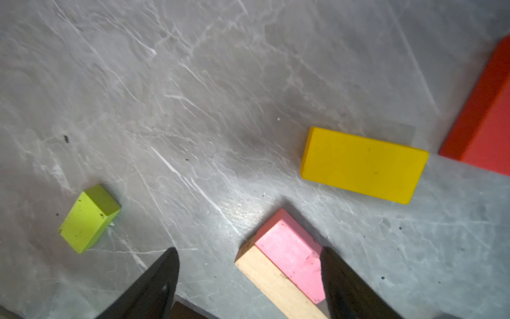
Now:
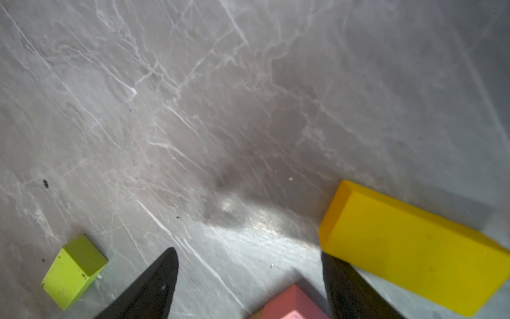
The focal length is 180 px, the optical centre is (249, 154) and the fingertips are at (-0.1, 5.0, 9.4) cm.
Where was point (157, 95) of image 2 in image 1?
[173, 55]
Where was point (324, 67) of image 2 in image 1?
[302, 30]
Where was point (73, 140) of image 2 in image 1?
[96, 97]
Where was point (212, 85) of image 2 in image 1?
[219, 45]
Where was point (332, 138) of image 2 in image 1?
[309, 84]
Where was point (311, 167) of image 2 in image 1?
[294, 108]
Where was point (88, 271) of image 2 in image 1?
[105, 211]
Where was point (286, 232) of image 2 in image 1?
[275, 164]
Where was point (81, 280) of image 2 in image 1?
[99, 219]
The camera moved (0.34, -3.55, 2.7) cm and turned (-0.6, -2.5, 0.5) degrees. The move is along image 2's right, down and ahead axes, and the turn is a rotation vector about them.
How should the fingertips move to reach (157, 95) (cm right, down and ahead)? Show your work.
Same point in image 1: (173, 55)
Lens distortion: small, but non-square pixels can throw off triangulation
Depth: about 10.1 cm
Right of the camera: about -5.2 cm
Down from the camera: about -3.1 cm
From the fingertips = (right, down, depth) - fingertips = (-5.2, -3.1, 10.1) - (-0.1, 5.0, 9.4) = (-5.1, -8.1, 0.7) cm
Between the fingers? no
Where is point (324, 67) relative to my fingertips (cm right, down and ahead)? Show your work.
Same point in image 1: (302, 30)
Lens distortion: small, but non-square pixels can throw off triangulation
Depth: about 7.8 cm
Right of the camera: about 3.3 cm
Down from the camera: about -3.5 cm
From the fingertips = (right, down, depth) - fingertips = (3.3, -3.5, 7.8) - (-0.1, 5.0, 9.4) = (3.4, -8.5, -1.6) cm
Between the fingers? no
